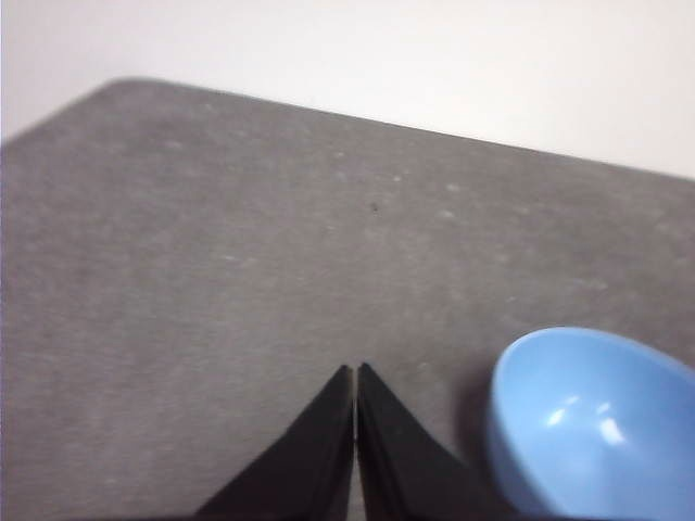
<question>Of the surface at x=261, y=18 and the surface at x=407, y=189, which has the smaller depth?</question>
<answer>Going with the surface at x=407, y=189.</answer>
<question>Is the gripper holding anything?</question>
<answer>No, it's holding nothing.</answer>
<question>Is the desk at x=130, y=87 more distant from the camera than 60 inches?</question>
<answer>no</answer>
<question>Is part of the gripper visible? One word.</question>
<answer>Yes</answer>
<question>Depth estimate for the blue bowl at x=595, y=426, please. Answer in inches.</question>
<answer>It's roughly 11.0 inches from the lens.</answer>
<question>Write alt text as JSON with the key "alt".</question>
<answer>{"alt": "A shiny blue bowl on a gray-brown surface, with dark gripper fingers at the bottom edge."}</answer>
